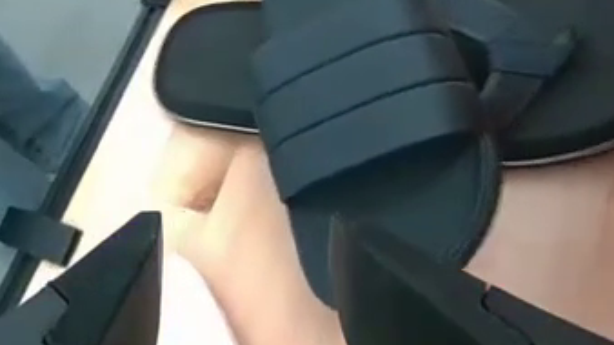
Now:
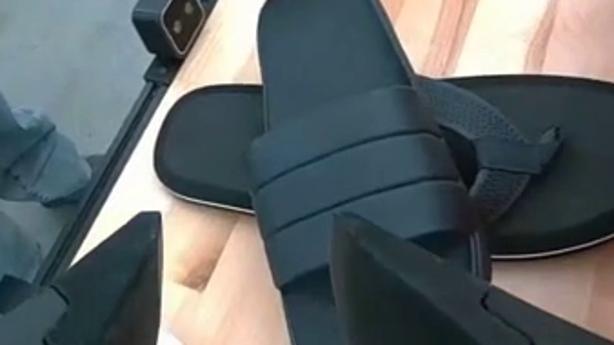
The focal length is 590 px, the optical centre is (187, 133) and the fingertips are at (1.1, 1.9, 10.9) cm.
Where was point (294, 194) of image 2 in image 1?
[298, 104]
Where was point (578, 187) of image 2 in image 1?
[596, 87]
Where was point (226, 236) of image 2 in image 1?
[230, 158]
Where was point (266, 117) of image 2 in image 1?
[267, 29]
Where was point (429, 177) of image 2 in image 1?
[438, 78]
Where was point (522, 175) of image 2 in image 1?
[535, 77]
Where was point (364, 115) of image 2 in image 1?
[368, 17]
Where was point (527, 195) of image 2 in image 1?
[542, 97]
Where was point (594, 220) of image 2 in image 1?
[613, 120]
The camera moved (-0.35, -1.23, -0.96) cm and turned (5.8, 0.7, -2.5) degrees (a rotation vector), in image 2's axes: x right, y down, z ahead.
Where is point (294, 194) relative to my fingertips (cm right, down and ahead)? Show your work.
Same point in image 1: (298, 104)
Lens distortion: small
With the camera's turn undone = (298, 104) rotated by (-5.8, -0.7, 2.5) degrees = (290, 168)
Shift in y = 168 - 194 = -26 px
Pixels from centre = 168 - 133 = 35 px
Depth = (focal length * move down - pixels from centre * move ahead) / shift = (590 * (-1.23) - 35 * (-0.96)) / (-26) = (-725.7 - (-33.6)) / (-26) = -692.1 / (-26) = 26.6 cm
Right of the camera = (x - centre x) * depth / focal length = (294 - 187) * 26.6 / 590 = 4.8 cm
Down from the camera = (y - centre y) * depth / focal length = (194 - 133) * 26.6 / 590 = 2.8 cm
Offset = (right, down, depth) - fingertips = (4.8, 2.8, 26.6) - (1.1, 1.9, 10.9) = (3.7, 0.9, 15.7) cm
Between the fingers? no
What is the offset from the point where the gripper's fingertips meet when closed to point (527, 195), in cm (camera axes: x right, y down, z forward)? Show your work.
Same point in image 1: (542, 97)
Lens distortion: small
With the camera's turn undone = (542, 97) rotated by (-5.8, -0.7, 2.5) degrees = (532, 172)
Shift in y = 172 - 195 = -23 px
Pixels from centre = 172 - 133 = 39 px
Depth = (focal length * move down - pixels from centre * move ahead) / shift = (590 * (-1.23) - 39 * (-0.96)) / (-23) = (-725.7 - (-37.44)) / (-23) = -688.26 / (-23) = 29.9 cm
Right of the camera = (x - centre x) * depth / focal length = (527 - 187) * 29.9 / 590 = 17.2 cm
Down from the camera = (y - centre y) * depth / focal length = (195 - 133) * 29.9 / 590 = 3.1 cm
Offset = (right, down, depth) - fingertips = (17.2, 3.1, 29.9) - (1.1, 1.9, 10.9) = (16.1, 1.2, 19.0) cm
Between the fingers? no
